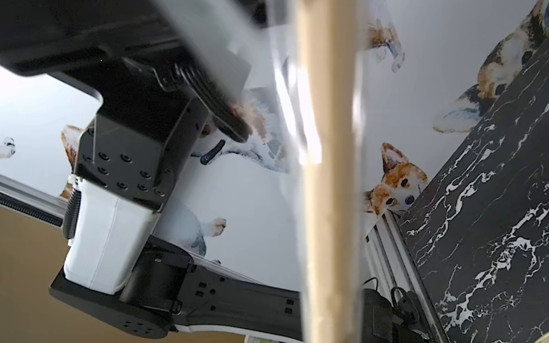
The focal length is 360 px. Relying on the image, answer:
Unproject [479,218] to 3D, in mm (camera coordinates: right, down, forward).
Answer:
(298, 63, 471)

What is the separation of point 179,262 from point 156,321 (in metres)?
0.064

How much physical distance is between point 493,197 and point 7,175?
2.563 feet

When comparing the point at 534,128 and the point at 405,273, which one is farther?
the point at 405,273

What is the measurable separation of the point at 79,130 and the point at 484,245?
0.648 m

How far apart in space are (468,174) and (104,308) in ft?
1.694

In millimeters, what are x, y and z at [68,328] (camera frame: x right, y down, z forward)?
(-530, 395, 1025)

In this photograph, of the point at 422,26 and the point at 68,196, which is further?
the point at 68,196

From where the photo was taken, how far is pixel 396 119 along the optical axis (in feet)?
2.064

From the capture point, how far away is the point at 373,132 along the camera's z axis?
0.642 meters

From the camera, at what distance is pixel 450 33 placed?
562 millimetres

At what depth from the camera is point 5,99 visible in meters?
0.639

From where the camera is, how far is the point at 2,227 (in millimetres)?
889

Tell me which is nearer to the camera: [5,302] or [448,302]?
[448,302]

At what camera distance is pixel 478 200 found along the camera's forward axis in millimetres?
487

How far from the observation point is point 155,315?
40.4 cm

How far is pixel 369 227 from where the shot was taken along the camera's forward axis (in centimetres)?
73.3
